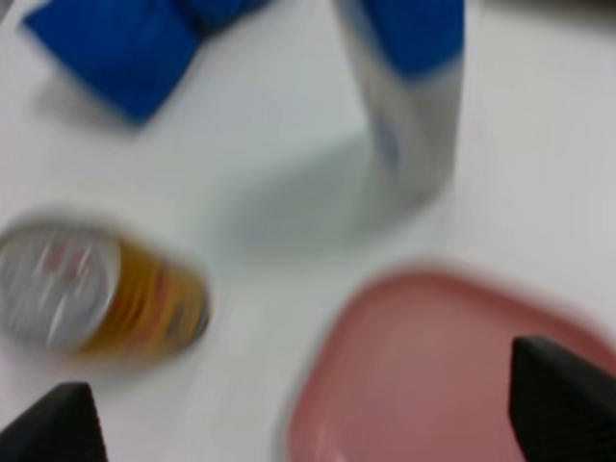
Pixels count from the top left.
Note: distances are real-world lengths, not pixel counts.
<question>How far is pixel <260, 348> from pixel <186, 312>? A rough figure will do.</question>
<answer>Roughly 5 centimeters.</answer>
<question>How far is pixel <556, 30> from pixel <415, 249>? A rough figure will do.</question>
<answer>Roughly 15 centimeters.</answer>
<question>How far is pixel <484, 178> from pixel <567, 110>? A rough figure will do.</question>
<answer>Roughly 6 centimeters.</answer>
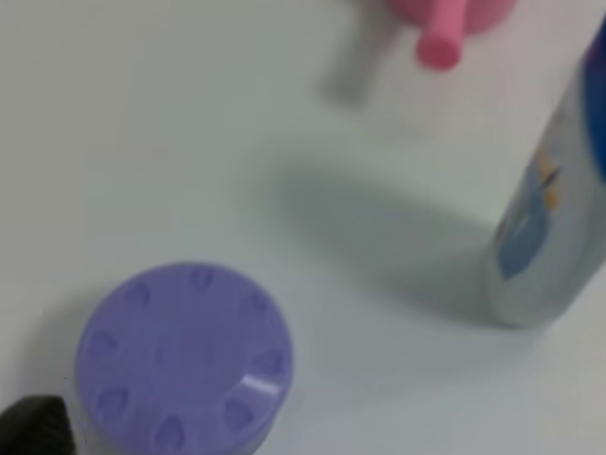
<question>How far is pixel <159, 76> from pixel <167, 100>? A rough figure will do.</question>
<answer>Roughly 2 centimeters.</answer>
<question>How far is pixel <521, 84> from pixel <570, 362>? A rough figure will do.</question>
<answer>Roughly 17 centimeters.</answer>
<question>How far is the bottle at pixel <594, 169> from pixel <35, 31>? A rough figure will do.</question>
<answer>Roughly 35 centimeters.</answer>
